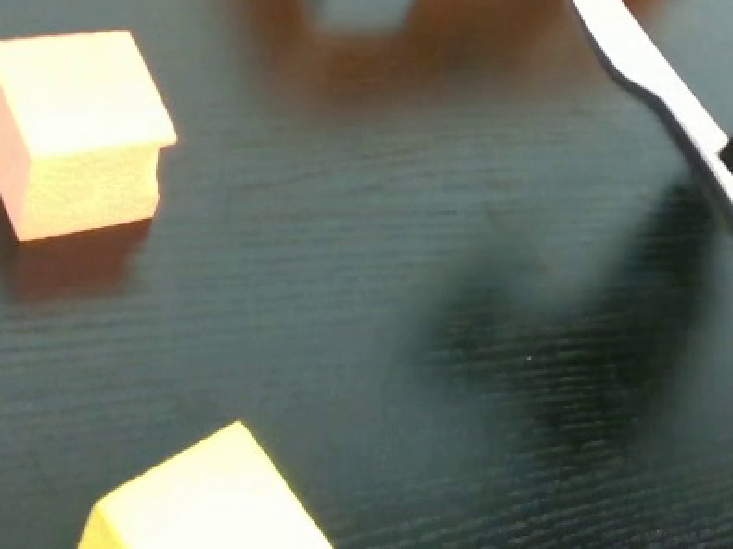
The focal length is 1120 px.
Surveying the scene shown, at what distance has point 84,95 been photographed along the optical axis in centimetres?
29.0

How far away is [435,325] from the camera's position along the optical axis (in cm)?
33.1

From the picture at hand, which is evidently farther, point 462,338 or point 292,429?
point 462,338

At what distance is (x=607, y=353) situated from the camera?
346 mm

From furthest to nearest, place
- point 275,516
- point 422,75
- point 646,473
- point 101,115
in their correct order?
point 422,75, point 646,473, point 101,115, point 275,516

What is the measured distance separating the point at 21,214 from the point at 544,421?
0.15 metres

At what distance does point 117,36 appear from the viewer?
305 millimetres

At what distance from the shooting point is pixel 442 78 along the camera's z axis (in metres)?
0.39

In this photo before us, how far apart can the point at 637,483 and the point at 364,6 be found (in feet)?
0.63

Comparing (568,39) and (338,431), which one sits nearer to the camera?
(338,431)

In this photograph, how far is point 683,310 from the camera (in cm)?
36.7

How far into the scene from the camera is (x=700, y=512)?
1.060 feet

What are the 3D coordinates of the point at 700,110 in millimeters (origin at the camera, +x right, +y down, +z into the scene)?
(129, -63, 426)

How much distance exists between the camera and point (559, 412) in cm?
32.7

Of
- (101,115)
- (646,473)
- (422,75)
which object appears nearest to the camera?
(101,115)

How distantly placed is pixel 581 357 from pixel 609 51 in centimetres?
14.6

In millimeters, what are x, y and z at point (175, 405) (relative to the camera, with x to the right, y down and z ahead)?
(-49, 33, 291)

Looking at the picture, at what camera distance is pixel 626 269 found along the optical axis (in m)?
0.37

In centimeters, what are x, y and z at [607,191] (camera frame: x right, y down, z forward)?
(8.4, -2.9, 38.7)

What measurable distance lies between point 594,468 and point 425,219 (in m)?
0.09

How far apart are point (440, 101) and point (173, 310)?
13.1 cm

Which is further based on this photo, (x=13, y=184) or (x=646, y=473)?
(x=646, y=473)

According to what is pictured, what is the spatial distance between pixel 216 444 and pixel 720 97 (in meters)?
0.28
